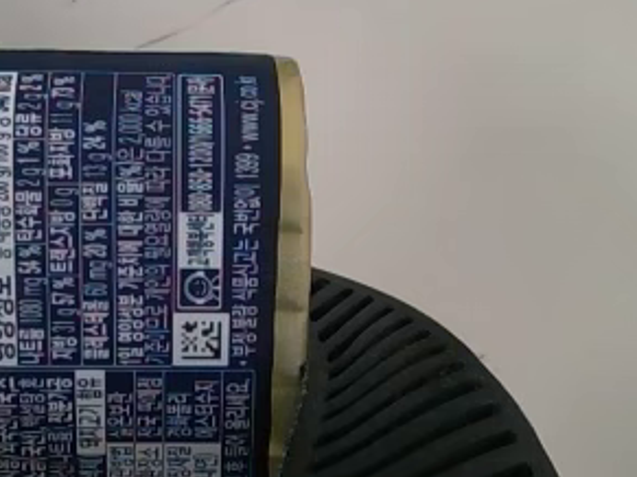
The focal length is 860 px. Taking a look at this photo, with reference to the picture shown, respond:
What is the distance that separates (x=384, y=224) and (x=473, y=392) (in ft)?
0.660

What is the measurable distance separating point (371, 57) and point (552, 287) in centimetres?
12.9

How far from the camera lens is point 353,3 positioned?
37.5 cm

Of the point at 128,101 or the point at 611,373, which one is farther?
the point at 611,373

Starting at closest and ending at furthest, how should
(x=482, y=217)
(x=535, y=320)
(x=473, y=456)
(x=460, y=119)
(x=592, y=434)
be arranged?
(x=473, y=456)
(x=592, y=434)
(x=535, y=320)
(x=482, y=217)
(x=460, y=119)

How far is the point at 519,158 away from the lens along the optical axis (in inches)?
11.93

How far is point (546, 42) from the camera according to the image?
1.100ft

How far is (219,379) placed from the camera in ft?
0.322

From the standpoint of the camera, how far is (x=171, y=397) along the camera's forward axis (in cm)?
9.7

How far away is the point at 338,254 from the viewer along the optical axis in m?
0.293

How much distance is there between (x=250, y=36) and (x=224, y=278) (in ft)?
0.968

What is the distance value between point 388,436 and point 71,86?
51mm

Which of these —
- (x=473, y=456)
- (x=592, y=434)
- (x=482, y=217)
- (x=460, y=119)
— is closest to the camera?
(x=473, y=456)

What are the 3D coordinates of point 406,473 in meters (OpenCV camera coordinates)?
(0.008, 0.023, 0.084)

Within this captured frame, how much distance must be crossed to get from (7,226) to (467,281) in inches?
7.88

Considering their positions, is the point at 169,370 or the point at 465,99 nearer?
the point at 169,370

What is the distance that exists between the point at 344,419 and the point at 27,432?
0.037 metres

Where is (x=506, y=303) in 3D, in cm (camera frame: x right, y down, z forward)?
(5.5, 2.0, 26.8)

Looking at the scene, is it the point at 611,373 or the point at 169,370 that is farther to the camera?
the point at 611,373

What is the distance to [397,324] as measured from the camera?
0.109m

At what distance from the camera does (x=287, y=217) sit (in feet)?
0.323

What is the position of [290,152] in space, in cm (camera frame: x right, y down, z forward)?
(-0.3, -1.0, 9.8)

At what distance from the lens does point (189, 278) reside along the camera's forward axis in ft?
0.316
